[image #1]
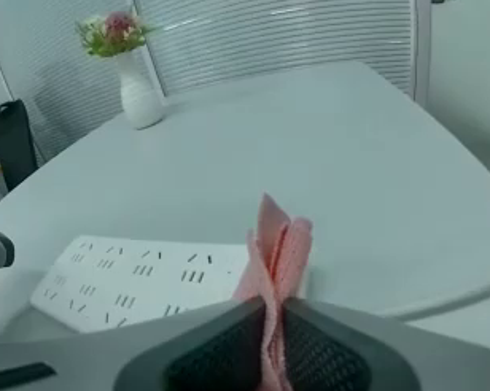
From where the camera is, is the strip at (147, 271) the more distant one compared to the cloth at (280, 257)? Yes.
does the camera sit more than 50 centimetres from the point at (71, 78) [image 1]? Yes.
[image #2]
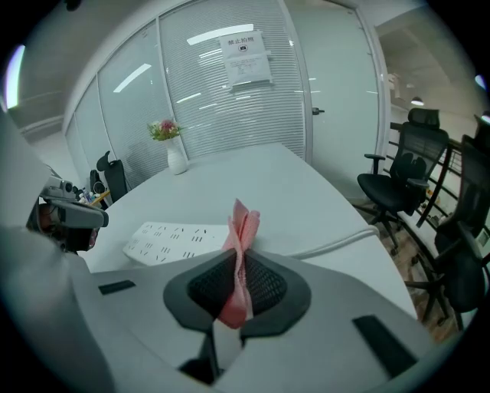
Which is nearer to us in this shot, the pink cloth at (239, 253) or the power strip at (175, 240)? The pink cloth.
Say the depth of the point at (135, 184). ~128.7 centimetres.
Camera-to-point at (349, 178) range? ~110.1 centimetres.
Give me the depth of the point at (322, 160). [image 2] ~108.0 centimetres.
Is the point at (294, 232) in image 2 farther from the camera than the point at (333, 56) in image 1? No.
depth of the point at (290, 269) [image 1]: ~10.4 centimetres.
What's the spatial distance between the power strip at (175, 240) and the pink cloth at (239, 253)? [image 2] ~11.4 centimetres.
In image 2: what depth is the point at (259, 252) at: ~9.7 centimetres.
